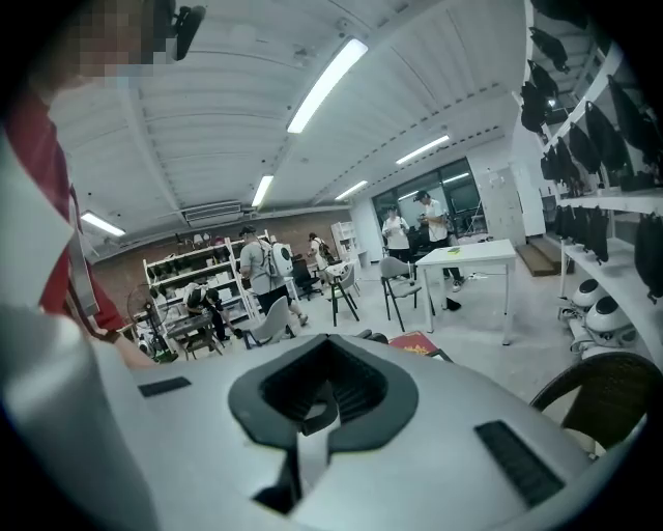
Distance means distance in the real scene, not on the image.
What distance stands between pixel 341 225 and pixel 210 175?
4053mm

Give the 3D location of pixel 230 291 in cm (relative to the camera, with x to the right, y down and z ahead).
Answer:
(-233.1, 75.9, 320.2)

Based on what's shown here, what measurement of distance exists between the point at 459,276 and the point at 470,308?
77.3 centimetres

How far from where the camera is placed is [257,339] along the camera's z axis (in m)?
1.15

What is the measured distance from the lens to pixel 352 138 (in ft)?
7.85

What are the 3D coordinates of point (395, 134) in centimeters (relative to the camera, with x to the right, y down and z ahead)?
(123.2, -241.1, 241.9)

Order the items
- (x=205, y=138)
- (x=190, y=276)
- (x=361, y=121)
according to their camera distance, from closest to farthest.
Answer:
(x=205, y=138) → (x=361, y=121) → (x=190, y=276)

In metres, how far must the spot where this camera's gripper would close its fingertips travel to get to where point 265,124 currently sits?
2.51

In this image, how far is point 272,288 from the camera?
68.83 inches

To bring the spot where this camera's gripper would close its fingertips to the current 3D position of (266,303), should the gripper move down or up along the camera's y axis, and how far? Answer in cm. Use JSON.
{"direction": "down", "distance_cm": 47.5}

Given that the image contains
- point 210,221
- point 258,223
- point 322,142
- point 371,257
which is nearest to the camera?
point 322,142

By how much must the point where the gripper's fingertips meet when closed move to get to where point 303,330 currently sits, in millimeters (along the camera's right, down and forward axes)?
(-432, 1047, 2158)

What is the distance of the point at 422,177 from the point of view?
4.15 metres

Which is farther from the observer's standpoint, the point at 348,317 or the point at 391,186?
the point at 391,186

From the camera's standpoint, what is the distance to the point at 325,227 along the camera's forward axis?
17.663 feet

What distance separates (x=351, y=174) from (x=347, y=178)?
0.18 metres

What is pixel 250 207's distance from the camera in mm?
3791

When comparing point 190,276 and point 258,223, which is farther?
point 258,223

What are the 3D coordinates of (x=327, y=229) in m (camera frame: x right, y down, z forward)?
(-0.126, -1.033, 5.416)

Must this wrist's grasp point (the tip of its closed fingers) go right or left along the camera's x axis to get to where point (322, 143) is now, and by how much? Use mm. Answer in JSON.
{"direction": "left", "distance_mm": 146}

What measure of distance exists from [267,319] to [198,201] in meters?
3.37

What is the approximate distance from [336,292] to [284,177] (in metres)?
2.74

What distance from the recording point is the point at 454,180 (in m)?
3.50

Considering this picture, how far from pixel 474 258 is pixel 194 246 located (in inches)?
182.28

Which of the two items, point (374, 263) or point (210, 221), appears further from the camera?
point (374, 263)

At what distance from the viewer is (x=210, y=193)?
2.66 m

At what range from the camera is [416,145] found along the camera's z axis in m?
2.90
